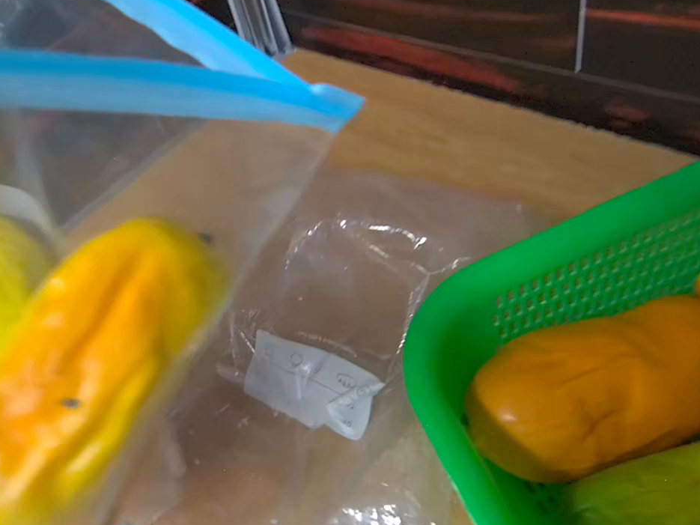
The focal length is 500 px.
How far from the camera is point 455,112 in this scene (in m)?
0.567

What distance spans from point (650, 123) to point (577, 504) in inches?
13.20

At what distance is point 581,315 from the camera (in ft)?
1.102

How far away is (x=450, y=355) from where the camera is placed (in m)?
0.300

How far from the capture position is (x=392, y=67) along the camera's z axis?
0.657 metres

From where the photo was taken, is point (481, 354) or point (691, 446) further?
point (481, 354)

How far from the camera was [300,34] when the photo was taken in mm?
745

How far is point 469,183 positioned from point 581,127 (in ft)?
0.355

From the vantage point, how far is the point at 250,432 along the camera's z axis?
37.3 cm

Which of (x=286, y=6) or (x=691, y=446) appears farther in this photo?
(x=286, y=6)

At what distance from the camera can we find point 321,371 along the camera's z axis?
39.0 centimetres

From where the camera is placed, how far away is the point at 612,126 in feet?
1.682

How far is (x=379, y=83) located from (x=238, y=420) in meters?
0.423

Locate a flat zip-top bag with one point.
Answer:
(329, 281)

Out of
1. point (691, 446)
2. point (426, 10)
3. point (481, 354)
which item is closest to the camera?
point (691, 446)

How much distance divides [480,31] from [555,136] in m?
0.122

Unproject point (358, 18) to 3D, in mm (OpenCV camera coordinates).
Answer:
(4, -275, 642)

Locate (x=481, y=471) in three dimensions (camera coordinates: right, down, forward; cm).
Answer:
(5.7, 8.9, 24.3)
